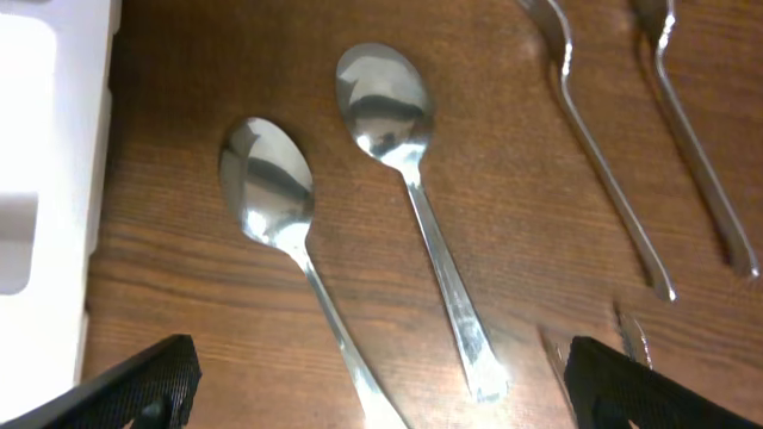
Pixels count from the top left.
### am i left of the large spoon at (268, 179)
no

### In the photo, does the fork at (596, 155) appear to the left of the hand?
no

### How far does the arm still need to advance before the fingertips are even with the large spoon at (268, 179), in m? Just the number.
0.10

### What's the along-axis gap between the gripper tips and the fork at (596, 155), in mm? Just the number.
120

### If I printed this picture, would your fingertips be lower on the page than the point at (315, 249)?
yes

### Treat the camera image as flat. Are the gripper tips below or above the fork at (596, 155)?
below

